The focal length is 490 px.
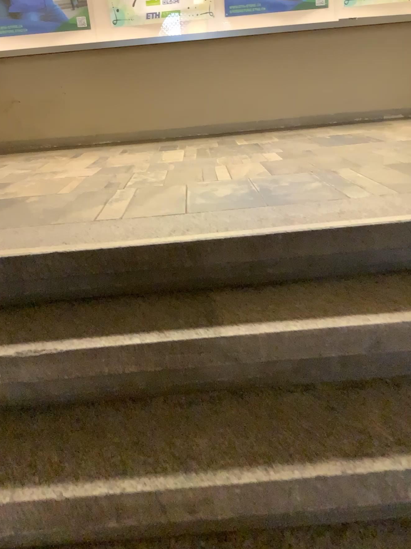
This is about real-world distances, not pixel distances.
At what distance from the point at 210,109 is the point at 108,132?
911 millimetres

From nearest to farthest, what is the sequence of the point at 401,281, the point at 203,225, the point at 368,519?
the point at 368,519 < the point at 401,281 < the point at 203,225

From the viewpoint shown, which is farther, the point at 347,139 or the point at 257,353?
the point at 347,139

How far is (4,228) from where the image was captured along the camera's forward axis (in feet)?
5.57

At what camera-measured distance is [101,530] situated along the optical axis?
3.47 feet

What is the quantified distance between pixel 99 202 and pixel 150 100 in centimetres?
257

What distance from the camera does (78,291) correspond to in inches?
57.3

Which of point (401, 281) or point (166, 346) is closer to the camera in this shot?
point (166, 346)

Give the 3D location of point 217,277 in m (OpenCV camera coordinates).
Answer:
(0.04, 0.01, 1.44)

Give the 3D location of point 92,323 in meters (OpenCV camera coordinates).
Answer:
(-0.29, 0.13, 1.28)

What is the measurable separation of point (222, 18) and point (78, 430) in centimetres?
376

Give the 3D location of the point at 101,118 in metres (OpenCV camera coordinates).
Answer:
(-0.90, -1.34, 4.25)

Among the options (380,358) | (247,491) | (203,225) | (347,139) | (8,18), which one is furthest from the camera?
(8,18)

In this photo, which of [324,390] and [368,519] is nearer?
[368,519]

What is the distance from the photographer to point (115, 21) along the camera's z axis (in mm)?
3961

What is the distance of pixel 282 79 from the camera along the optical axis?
418 centimetres

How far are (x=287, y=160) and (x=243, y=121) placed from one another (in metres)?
1.91

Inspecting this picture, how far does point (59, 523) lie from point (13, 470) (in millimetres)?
147

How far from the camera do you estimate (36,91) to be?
416cm

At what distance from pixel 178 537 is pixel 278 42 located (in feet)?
13.1

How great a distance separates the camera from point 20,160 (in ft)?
11.9

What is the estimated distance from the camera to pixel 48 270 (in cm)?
141

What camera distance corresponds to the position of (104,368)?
120 centimetres
